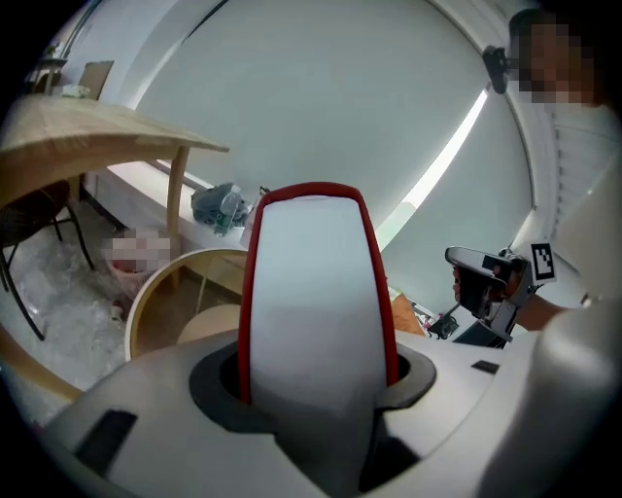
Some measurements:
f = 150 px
The estimated depth of the spot at pixel (339, 329) from the camera is 3 inches.
The camera sees the spot at pixel (249, 358) at a depth of 3 inches.
Taking depth into account, the spot at pixel (317, 297) and the spot at pixel (186, 172) are 40 inches apart.
Straight-line distance, the spot at pixel (249, 358) to the spot at pixel (380, 177): 35 inches.
Measured in 3D, the distance from the spot at pixel (383, 313) to the spot at pixel (230, 200) is 24 inches.
Judging by eye, the spot at pixel (383, 313) is 3 inches from the camera.
